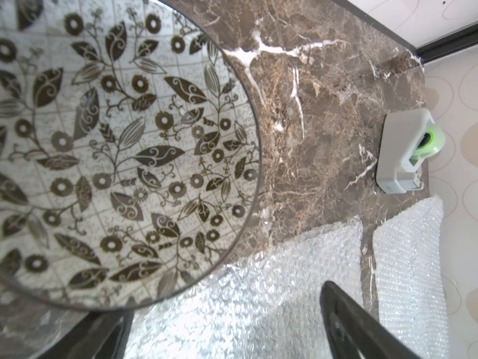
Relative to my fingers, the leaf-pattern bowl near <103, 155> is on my left.
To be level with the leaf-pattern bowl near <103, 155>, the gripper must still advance 2 inches.
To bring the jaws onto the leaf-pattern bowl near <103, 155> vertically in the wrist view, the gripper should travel 2 inches up.
